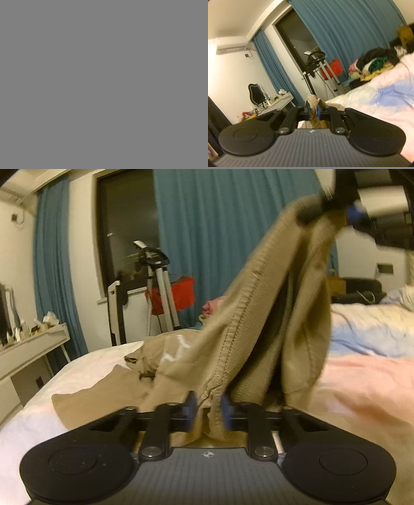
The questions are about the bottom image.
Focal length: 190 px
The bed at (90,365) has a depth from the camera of 0.42 m.
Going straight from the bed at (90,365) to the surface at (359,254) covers 2.18 m.
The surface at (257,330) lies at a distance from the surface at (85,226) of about 2.04 m.
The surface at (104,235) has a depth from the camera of 1.44 m.
